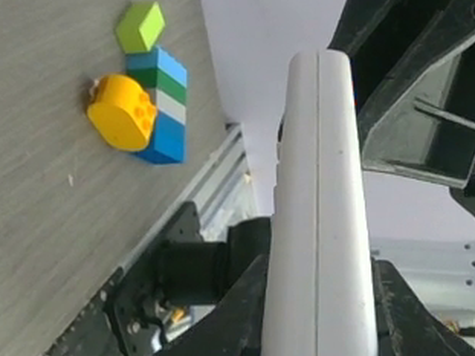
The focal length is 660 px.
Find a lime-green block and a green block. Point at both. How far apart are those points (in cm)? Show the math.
Lime-green block: at (141, 25), depth: about 59.2 cm
Green block: at (155, 80), depth: about 60.1 cm
Difference across the image: about 4.9 cm
Depth difference = 60.1 - 59.2 = 0.9 cm
Total distance = sqrt(difference across the image^2 + depth difference^2) = sqrt(4.9^2 + 0.9^2) = 5.0 cm
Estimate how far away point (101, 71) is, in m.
0.566
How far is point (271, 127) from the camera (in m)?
0.905
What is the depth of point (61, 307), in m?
0.493
